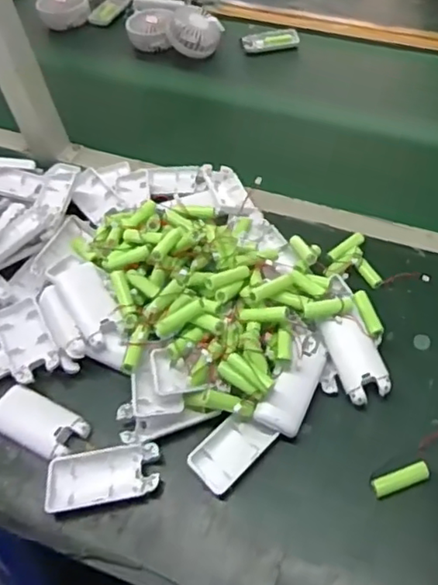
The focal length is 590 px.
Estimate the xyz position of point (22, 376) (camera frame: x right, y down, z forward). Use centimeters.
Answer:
(-19.0, 7.8, 64.9)

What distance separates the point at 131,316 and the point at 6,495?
18.7 centimetres

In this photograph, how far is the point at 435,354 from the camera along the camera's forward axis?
24.06 inches

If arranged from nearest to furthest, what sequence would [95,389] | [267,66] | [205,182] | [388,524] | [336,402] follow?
[388,524]
[336,402]
[95,389]
[205,182]
[267,66]

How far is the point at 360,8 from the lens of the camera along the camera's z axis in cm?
109.6

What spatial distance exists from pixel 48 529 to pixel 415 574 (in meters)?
0.316

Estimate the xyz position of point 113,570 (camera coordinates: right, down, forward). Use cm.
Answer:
(-8.1, 22.3, 55.1)

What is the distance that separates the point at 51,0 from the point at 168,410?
0.857 meters

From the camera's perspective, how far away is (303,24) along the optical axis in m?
1.016

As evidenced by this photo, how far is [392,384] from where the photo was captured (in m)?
0.594

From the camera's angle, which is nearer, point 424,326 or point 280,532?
point 280,532

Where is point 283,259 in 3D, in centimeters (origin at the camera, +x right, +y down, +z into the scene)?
(7.5, -3.9, 68.0)

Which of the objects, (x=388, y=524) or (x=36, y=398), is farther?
(x=36, y=398)

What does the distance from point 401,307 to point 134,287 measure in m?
0.292

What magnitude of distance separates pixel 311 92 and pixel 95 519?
821 mm

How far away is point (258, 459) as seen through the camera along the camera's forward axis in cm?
58.0

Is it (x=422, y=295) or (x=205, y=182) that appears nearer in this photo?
(x=422, y=295)

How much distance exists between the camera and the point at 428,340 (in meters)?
0.620

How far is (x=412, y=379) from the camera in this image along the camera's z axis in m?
0.599

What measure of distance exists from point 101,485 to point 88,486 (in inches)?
0.45

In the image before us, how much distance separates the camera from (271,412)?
578 mm

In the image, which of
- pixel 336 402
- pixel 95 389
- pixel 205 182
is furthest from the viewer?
pixel 205 182

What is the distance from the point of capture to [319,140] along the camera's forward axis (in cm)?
117.2
